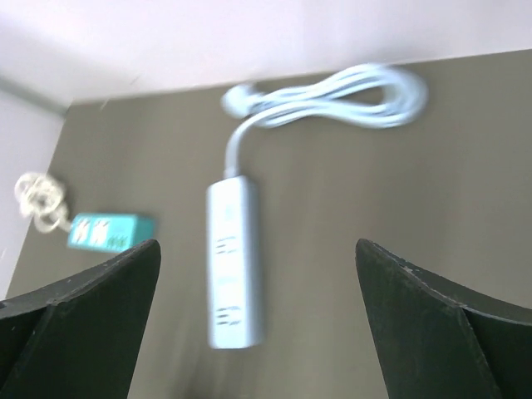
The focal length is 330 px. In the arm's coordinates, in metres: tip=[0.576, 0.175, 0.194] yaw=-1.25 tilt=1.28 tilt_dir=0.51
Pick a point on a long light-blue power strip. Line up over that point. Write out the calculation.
Long light-blue power strip: pixel (233, 258)
Where the gripper would land: (361, 283)
Gap right in the picture ≈ -0.119 m
Gap up in the picture ≈ 0.029 m
Picture right, in the arm's axes = (cos(yaw), sin(yaw)) = (cos(-1.25), sin(-1.25)) = (0.315, -0.949)
Picture up, in the arm's axes = (-sin(yaw), cos(yaw)) = (0.949, 0.315)
Move = gap right × picture right + gap up × picture up = -0.119 × (0.315, -0.949) + 0.029 × (0.949, 0.315) = (-0.010, 0.122) m
New position = tip + move = (0.576, 0.175) + (-0.010, 0.122) = (0.566, 0.297) m
Length of the move = √((-0.010)² + 0.122²) = 0.122 m
Lined up before the move (within 0.02 m)? 0.122 ≥ 0.02, so no
